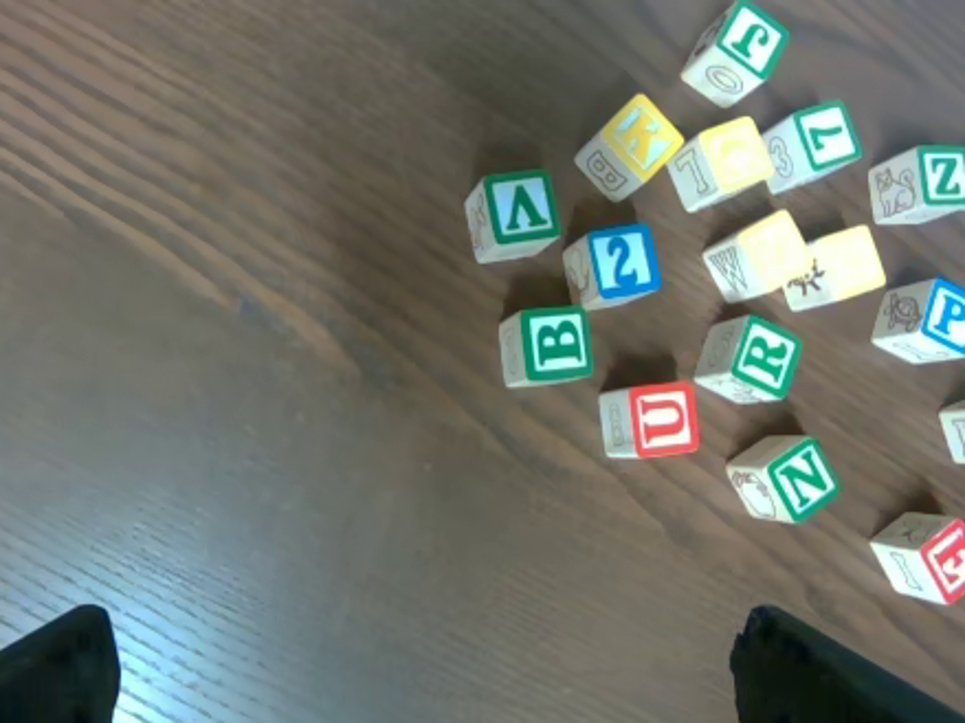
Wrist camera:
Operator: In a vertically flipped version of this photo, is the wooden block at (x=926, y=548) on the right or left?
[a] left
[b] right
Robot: b
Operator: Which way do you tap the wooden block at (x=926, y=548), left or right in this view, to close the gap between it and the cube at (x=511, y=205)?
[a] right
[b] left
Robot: b
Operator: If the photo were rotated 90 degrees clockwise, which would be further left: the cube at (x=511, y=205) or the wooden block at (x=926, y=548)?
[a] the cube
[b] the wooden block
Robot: b
